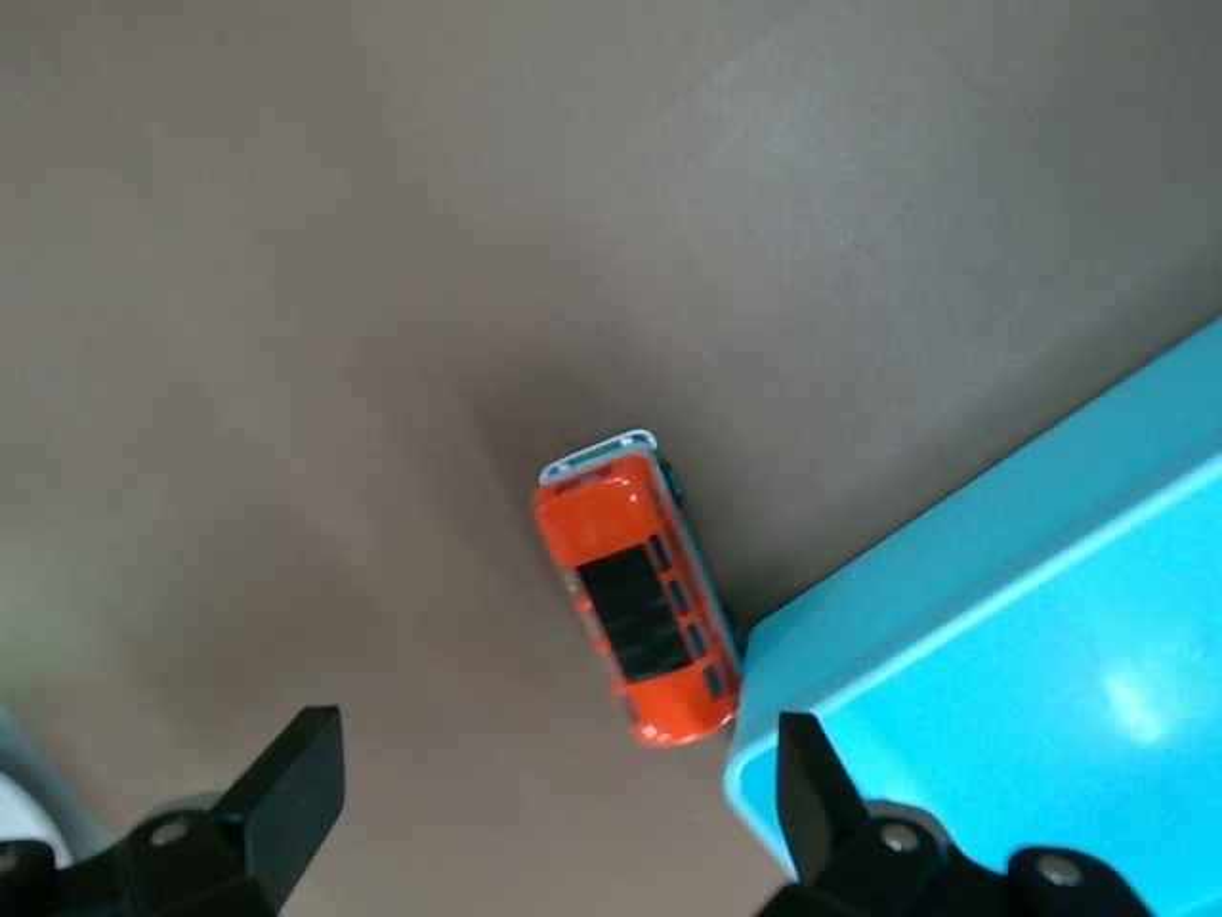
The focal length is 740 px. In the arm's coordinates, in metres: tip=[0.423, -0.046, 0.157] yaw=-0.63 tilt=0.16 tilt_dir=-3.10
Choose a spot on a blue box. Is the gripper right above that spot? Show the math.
Blue box: at (1007, 669)
Going straight down, the gripper lands at: (617, 569)
Gap right in the image ≈ 0.159 m
Gap up in the image ≈ -0.060 m
Image right, in the arm's axes = (cos(yaw), sin(yaw)) = (cos(-0.63), sin(-0.63)) = (0.808, -0.589)
Image up, in the arm's axes = (-sin(yaw), cos(yaw)) = (0.589, 0.808)
Move = gap right * image right + gap up * image up = 0.159 * (0.808, -0.589) + (-0.060) * (0.589, 0.808) = (0.093, -0.142) m
Goal = tip + move = (0.423, -0.046) + (0.093, -0.142) = (0.516, -0.188) m
Distance to move = sqrt(0.093^2 + (-0.142)^2) = 0.170 m
Lined up (within 0.02 m)? 0.170 >= 0.02, so no
